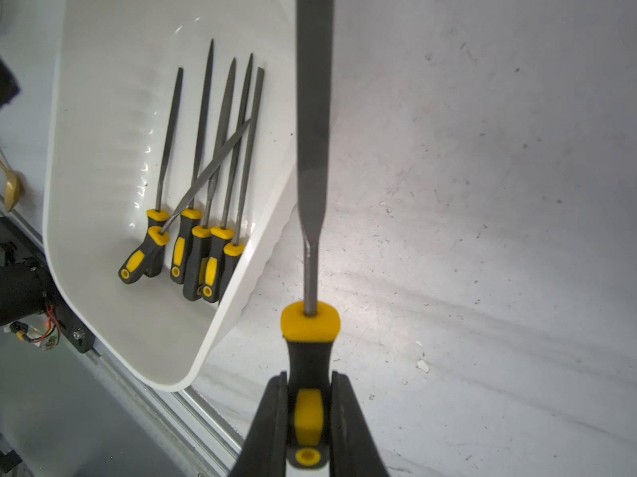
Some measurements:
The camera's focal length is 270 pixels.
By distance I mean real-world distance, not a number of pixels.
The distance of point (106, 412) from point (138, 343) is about 10.3 in.
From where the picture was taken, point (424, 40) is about 5.8 in away.
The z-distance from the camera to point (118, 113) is 7.8 in.
